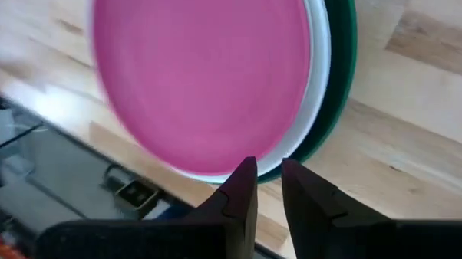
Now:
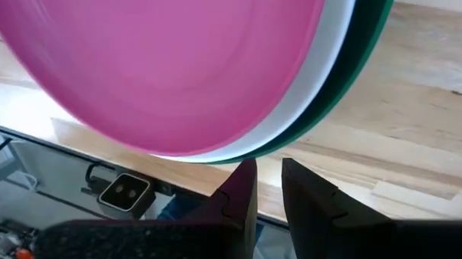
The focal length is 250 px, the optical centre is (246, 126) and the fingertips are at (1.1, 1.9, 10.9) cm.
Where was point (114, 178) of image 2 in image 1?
[128, 182]
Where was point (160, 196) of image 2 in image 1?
[162, 203]
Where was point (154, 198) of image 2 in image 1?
[156, 204]
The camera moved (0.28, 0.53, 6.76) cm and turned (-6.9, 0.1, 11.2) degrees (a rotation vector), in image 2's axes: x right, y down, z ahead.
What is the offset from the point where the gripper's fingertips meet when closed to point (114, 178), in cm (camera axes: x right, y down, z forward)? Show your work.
Match in image 1: (128, 182)
Lens distortion: small
Without the rotation = (128, 182) rotated by (6.9, -0.1, -11.2) degrees = (140, 172)
Shift in x = 140 - 114 = 26 px
Pixels from centre = 140 - 246 = -106 px
Depth = (focal length × move right - pixels from centre × move ahead) / shift = (250 × 0.28 - (-106) × 6.76) / 26 = (70 - (-716.56)) / 26 = 786.56 / 26 = 30.3 cm
Right of the camera ≈ -16.2 cm
Down from the camera ≈ 6.5 cm
Offset = (right, down, depth) - fingertips = (-16.2, 6.5, 30.3) - (1.1, 1.9, 10.9) = (-17.3, 4.6, 19.4) cm
Between the fingers? no
